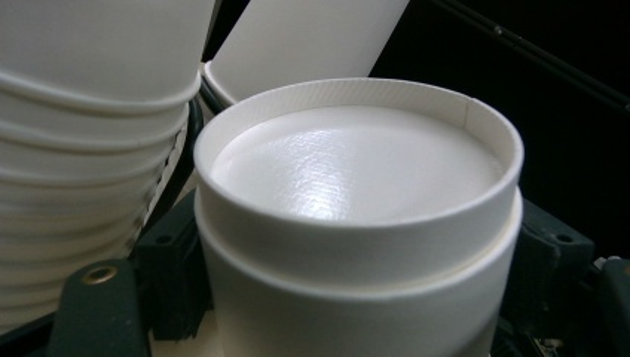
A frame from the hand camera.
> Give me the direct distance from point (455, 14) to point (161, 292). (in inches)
Looks like 50.0 inches.
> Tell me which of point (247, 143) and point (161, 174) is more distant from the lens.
Point (161, 174) is further.
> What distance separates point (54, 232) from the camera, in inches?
Depth: 4.3 inches.
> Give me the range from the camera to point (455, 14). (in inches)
It's 42.5 inches away.
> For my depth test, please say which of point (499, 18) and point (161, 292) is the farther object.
Point (499, 18).
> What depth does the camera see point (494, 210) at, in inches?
I'd say 2.1 inches.
